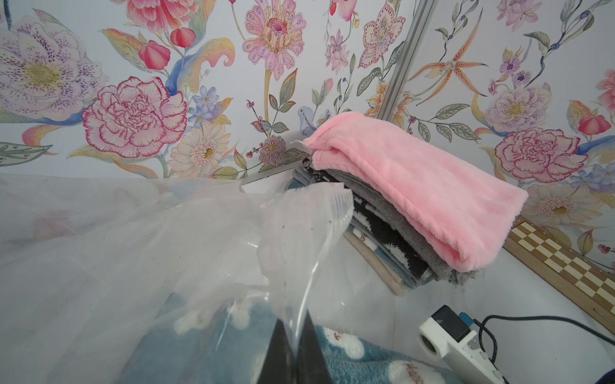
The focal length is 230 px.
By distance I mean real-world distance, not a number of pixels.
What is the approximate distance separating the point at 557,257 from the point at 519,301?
166mm

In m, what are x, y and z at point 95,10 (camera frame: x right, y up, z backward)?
(-0.277, 0.222, -0.284)

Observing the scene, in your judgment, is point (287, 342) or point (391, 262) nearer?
point (287, 342)

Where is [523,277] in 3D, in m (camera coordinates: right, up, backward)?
(0.444, -0.165, -0.498)

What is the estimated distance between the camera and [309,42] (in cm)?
52.4

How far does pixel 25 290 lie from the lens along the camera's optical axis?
29.4 centimetres

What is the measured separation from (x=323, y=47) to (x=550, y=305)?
2.231ft

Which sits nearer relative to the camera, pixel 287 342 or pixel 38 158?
pixel 287 342

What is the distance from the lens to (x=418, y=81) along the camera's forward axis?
0.769 m

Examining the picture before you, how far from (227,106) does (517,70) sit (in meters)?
0.704

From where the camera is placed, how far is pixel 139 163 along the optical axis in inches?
16.29

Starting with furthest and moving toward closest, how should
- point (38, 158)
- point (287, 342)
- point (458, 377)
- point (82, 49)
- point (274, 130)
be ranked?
point (274, 130) → point (38, 158) → point (82, 49) → point (458, 377) → point (287, 342)

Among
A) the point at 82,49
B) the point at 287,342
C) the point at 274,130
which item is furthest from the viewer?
the point at 274,130

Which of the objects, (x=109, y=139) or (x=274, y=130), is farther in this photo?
(x=274, y=130)

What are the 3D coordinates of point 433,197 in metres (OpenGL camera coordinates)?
(0.180, -0.008, -0.342)

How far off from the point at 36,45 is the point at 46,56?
0.012 meters

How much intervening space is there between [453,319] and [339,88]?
1.927ft

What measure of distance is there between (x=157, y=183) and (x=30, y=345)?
272 millimetres

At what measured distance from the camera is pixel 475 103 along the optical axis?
0.672 m

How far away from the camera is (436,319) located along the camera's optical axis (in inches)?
10.27

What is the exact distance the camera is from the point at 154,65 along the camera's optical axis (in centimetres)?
35.6

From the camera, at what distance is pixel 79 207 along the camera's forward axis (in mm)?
383

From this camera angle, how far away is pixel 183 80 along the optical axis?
395mm
